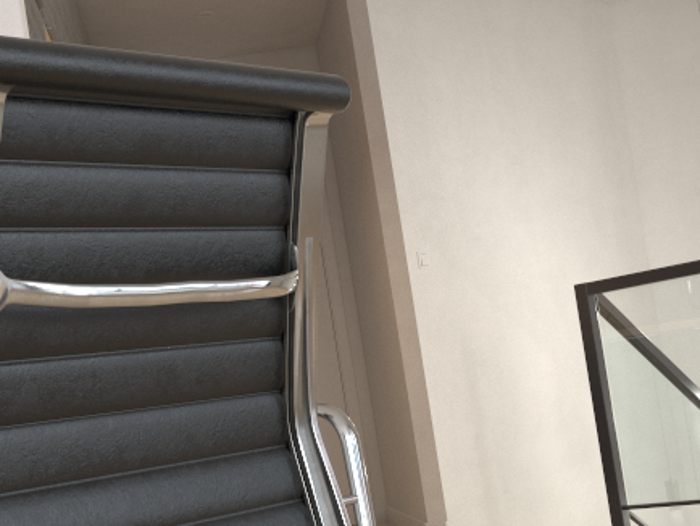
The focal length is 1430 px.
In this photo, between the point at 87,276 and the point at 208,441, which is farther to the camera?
the point at 208,441

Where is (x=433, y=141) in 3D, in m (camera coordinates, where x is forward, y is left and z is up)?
(6.78, -0.38, 0.56)

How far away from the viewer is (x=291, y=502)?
1.49 metres

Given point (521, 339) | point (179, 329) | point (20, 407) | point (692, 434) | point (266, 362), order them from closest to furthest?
point (20, 407), point (179, 329), point (266, 362), point (692, 434), point (521, 339)

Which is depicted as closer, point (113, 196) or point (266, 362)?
point (113, 196)

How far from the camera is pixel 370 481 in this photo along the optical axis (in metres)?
7.90

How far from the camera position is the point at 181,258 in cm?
138

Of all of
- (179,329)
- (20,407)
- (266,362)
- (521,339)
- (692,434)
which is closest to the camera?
(20,407)

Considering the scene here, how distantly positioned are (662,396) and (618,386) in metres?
0.19

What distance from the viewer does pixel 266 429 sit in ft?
4.89

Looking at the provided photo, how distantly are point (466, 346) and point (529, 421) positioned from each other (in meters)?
0.59

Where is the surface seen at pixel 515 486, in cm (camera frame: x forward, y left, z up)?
(679, -79, -106)

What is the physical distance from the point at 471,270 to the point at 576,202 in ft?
3.68

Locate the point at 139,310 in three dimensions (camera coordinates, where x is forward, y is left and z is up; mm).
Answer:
(1340, 198, -45)

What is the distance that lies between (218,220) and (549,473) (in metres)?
5.83

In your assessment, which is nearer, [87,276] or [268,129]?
[87,276]

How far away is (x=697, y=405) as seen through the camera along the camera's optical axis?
540cm

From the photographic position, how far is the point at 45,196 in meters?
1.24

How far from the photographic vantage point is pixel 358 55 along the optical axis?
660 cm

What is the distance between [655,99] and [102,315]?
24.1 ft

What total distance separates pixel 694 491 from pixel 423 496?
1.41m

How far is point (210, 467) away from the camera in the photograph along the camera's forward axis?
55.8 inches

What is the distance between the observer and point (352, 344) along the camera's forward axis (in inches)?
314
